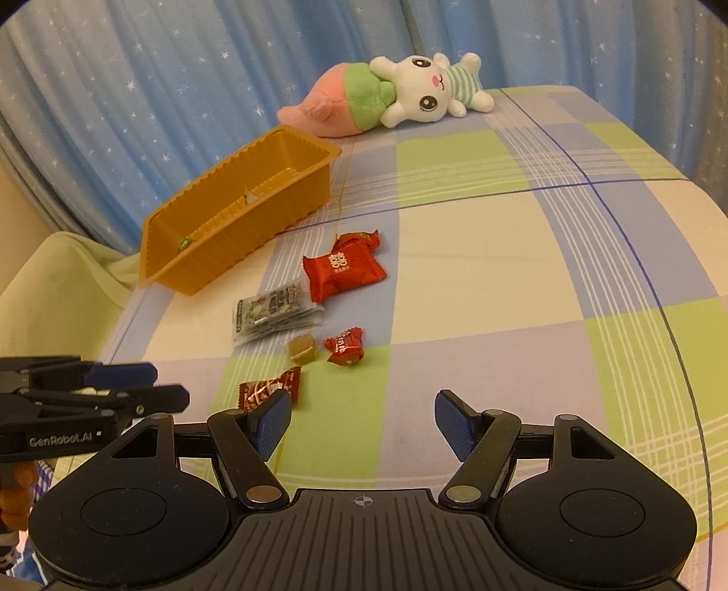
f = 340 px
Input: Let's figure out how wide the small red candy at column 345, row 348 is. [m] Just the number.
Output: 0.024
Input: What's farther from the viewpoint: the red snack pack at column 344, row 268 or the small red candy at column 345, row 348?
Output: red snack pack
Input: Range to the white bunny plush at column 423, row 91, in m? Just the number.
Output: 0.440
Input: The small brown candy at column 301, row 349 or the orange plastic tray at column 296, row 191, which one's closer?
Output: small brown candy
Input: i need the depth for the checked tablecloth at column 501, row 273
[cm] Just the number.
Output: 26.1
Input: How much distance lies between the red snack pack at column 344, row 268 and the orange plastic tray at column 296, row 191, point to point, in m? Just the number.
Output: 0.133
